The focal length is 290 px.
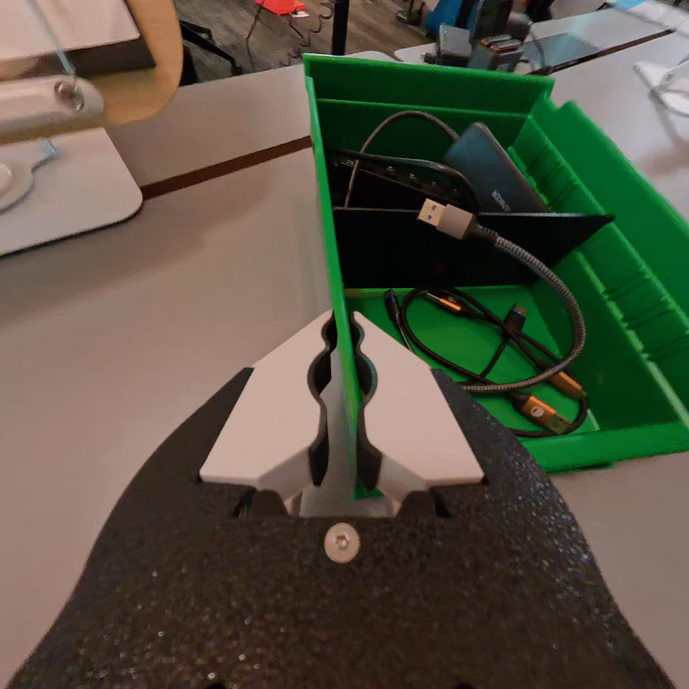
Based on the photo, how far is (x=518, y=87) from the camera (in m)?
0.244

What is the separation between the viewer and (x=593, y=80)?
1.817ft

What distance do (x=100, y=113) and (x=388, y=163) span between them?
7.56 inches

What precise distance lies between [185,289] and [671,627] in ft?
1.238

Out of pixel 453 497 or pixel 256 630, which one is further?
pixel 453 497

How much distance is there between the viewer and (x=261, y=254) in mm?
254

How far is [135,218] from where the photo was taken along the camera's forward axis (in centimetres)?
25.5

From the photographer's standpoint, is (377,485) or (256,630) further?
(377,485)

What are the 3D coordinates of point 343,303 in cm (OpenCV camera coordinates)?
(0.0, -1.8, 12.9)

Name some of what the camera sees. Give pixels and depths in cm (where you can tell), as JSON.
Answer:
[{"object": "black divider", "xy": [429, 246], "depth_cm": 20.1}, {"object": "green bin", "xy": [604, 283], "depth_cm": 20.6}, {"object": "black hub", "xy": [402, 175], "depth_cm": 24.5}, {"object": "braided cable", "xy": [578, 325]}, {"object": "grey desk", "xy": [168, 335], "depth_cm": 20.8}]

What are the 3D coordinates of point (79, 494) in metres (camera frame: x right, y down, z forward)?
(-0.145, 0.082, 0.159)

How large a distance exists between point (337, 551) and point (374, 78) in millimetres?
303

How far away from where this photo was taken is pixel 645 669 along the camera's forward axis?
0.041m

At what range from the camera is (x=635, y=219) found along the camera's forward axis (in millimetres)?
190

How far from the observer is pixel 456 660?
0.126 feet

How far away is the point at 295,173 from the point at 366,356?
0.938ft

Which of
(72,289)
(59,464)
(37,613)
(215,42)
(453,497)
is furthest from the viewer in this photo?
(215,42)

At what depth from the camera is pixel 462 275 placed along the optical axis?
0.768 feet
